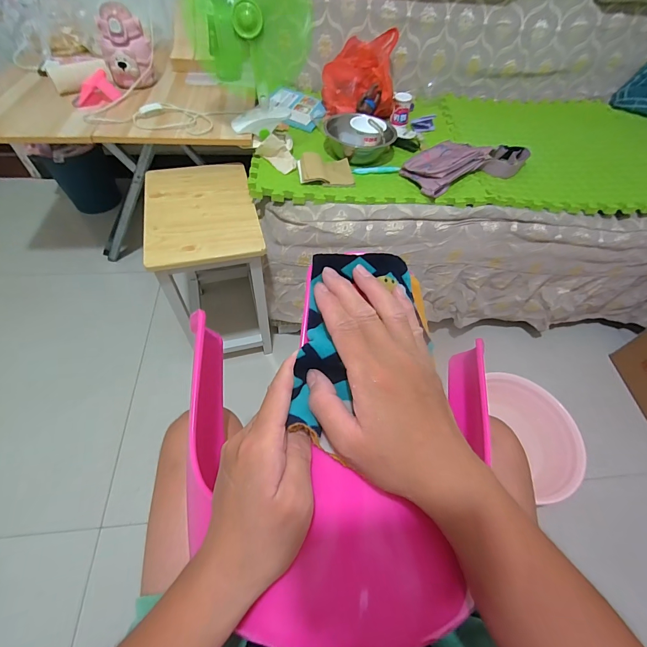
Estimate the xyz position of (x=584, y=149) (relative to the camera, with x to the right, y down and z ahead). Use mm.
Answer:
(857, -571, 1100)

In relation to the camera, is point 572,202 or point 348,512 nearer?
point 348,512

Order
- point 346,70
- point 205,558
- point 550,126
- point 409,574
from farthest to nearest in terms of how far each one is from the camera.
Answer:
1. point 550,126
2. point 346,70
3. point 409,574
4. point 205,558

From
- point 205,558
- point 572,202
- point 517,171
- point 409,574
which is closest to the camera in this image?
point 205,558

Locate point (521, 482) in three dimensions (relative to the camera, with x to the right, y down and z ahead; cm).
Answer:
(25.9, 20.7, 43.7)

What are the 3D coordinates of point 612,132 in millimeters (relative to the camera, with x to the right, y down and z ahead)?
(1024, -678, 1189)

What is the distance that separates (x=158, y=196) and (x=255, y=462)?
0.754 m

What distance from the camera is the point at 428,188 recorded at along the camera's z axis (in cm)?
80.4

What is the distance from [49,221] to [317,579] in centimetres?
163.0

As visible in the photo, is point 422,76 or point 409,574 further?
point 422,76

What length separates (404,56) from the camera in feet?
3.620

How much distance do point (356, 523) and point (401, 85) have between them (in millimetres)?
1364

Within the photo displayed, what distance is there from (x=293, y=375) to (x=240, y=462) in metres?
0.066

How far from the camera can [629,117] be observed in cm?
124.3

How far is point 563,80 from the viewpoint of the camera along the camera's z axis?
4.029ft

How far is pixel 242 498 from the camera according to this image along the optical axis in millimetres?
188

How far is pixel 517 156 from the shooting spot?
93.7 centimetres

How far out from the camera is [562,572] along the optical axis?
0.688ft

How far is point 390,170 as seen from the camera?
2.791ft

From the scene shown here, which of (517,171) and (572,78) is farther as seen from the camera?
(572,78)

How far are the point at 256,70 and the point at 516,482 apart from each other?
93.0cm

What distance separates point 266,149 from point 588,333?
4.051ft

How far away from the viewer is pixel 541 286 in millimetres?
980
